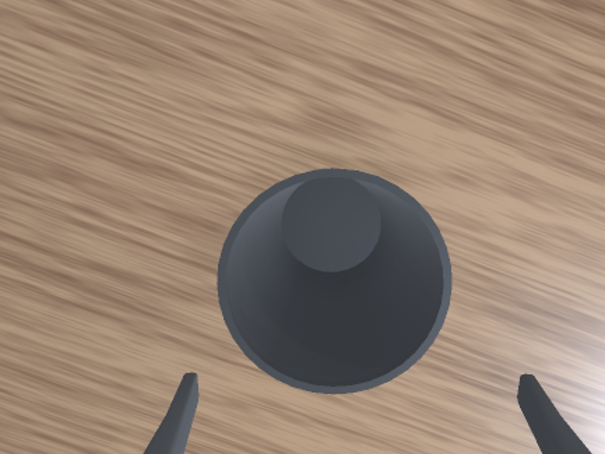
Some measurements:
What's the length of the vector from the cup at pixel (334, 281) to the surface at (570, 20)?
a: 175 mm
b: 108 mm
a
Tell me which of the cup at pixel (334, 281) and the surface at (382, 376) is more distant from the lens.
a: the cup at pixel (334, 281)
b: the surface at (382, 376)
a
whats closer to the camera the surface at (380, 398) or the surface at (570, 20)
a: the surface at (570, 20)
b: the surface at (380, 398)
a
please estimate depth for the surface at (302, 155)
a: 308 mm
b: 470 mm
a
I'd like the distance from the camera to the surface at (295, 203).
a: 144 mm
b: 310 mm
b
